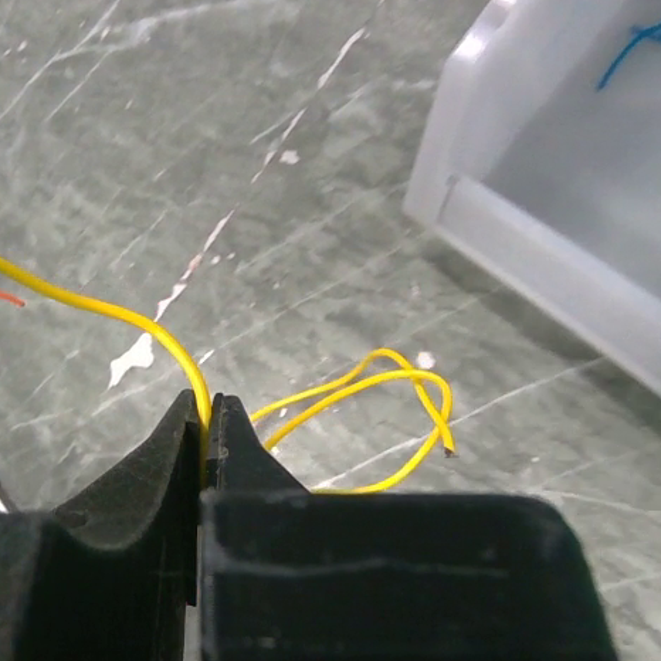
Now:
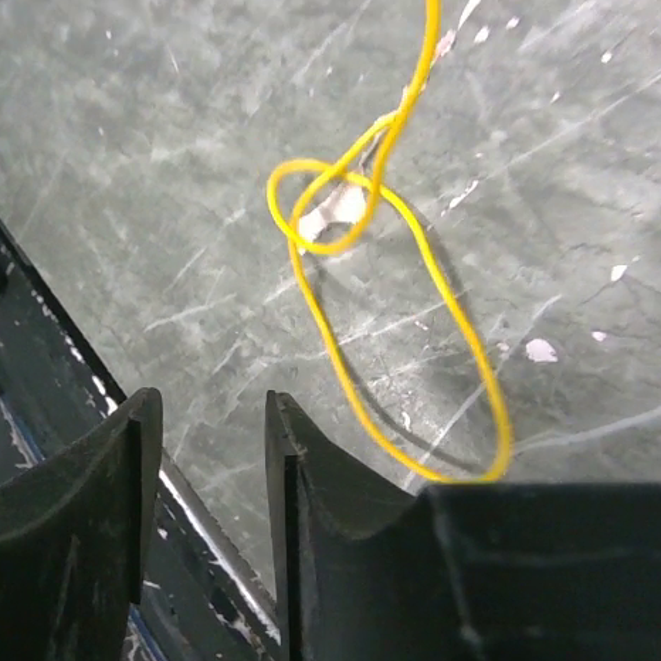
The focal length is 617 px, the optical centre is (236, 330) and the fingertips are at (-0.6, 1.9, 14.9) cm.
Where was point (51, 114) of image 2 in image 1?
out of view
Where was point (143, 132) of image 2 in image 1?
[11, 285]
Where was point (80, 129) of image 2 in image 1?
out of view
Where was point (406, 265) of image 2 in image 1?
[173, 397]
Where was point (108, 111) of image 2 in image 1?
out of view
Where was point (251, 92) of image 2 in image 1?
[84, 270]
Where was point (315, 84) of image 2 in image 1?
[123, 272]
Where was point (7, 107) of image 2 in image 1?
out of view
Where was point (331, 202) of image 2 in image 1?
[134, 350]
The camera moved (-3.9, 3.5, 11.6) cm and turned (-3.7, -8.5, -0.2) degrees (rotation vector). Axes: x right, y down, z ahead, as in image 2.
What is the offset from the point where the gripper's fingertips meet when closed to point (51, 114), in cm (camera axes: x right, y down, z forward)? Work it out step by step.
Match in image 1: out of view, so can't triangulate
Depth ≈ 31.5 cm
Right of the camera = (x − centre x) × depth / focal length = (51 − 236) × 31.5 / 617 = -9.4 cm
Down from the camera = (y − centre y) × depth / focal length = (114 − 330) × 31.5 / 617 = -11.0 cm
From the fingertips = (right, down, depth) − fingertips = (-9.4, -11.0, 31.5) − (-0.6, 1.9, 14.9) = (-8.8, -12.9, 16.6) cm
Would closing now pinch that exact spot? no
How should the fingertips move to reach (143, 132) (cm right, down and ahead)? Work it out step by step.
Match in image 1: (11, 285)
Lens distortion: small
With the camera's turn undone = (11, 285) rotated by (3.7, 8.5, 0.2) degrees = (109, 247)
Parallax in y = 247 − 132 = 115 px
Pixels from centre = 247 − 330 = -83 px
Depth = (focal length × move down − pixels from centre × move ahead) / parallax = (617 × 3.5 − (-83) × 11.6) / 115 = (2159.5 − (-962.8)) / 115 = 3122.3 / 115 = 27.2 cm
Right of the camera = (x − centre x) × depth / focal length = (143 − 236) × 27.2 / 617 = -4.1 cm
Down from the camera = (y − centre y) × depth / focal length = (132 − 330) × 27.2 / 617 = -8.7 cm
From the fingertips = (right, down, depth) − fingertips = (-4.1, -8.7, 27.2) − (-0.6, 1.9, 14.9) = (-3.5, -10.6, 12.3) cm
Would closing now pinch that exact spot? no
